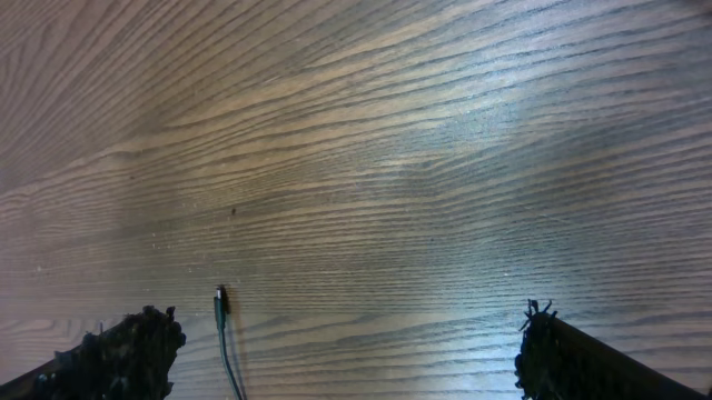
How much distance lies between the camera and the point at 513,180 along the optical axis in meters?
0.184

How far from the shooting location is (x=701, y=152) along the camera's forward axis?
0.492ft

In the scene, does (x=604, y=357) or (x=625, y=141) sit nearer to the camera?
(x=604, y=357)

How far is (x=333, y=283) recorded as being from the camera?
0.246 metres

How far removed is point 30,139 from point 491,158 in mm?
450

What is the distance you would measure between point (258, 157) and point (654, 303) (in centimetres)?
23.6

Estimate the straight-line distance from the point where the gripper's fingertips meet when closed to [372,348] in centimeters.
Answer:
16.4

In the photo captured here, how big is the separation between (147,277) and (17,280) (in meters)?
0.270

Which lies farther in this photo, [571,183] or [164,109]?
[164,109]

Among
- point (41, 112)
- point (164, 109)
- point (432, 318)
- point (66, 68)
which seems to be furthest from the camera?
point (41, 112)

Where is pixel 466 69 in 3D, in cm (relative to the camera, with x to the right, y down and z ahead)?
(5.7, -6.5, 18.2)

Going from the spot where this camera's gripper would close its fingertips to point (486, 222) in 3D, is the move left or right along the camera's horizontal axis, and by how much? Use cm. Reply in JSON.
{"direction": "right", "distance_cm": 7.2}

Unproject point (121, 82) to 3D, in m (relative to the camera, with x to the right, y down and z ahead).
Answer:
(-0.190, -0.095, 0.294)

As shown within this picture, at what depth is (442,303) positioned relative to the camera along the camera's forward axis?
215mm

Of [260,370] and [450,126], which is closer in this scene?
[450,126]

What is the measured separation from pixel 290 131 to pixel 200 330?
0.206 m

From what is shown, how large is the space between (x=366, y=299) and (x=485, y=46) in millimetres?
164

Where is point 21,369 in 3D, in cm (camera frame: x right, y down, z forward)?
(-47.7, 24.7, 51.7)

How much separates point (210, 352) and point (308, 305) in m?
0.129

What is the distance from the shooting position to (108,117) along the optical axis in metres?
0.310

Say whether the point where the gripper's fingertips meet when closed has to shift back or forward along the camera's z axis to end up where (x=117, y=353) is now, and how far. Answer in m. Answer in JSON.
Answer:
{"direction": "back", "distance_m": 0.024}

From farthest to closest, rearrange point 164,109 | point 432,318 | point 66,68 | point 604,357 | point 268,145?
1. point 66,68
2. point 164,109
3. point 268,145
4. point 432,318
5. point 604,357

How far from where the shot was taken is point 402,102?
19.9 centimetres

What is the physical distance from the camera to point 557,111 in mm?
169

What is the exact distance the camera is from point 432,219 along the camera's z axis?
206mm

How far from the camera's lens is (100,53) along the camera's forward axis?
0.297 metres

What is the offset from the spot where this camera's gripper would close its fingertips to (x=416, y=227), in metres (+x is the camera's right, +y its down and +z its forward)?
(0.037, -0.018, 0.117)
